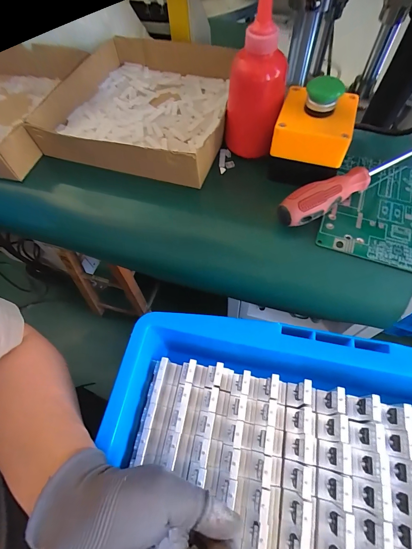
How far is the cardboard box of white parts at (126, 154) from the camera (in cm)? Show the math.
Edges: (28, 116), (217, 154)
True size ~ 25.7 cm
Size in the image = sqrt((217 - 28)**2 + (154 - 116)**2) = 193 px
Focal length ~ 280 px
Distance from the camera = focal length * true size / size in the image = 280 * 25.7 / 193 = 37.3 cm
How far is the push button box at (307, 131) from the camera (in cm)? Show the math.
Edges: (305, 86), (288, 183)
True size ~ 10.1 cm
Size in the image = sqrt((305 - 288)**2 + (183 - 86)**2) = 98 px
Distance from the camera = focal length * true size / size in the image = 280 * 10.1 / 98 = 28.9 cm
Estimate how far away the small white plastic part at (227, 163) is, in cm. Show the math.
Edges: (221, 148), (225, 172)
True size ~ 3.0 cm
Size in the image = sqrt((225 - 221)**2 + (172 - 148)**2) = 24 px
Distance from the camera = focal length * true size / size in the image = 280 * 3.0 / 24 = 35.0 cm
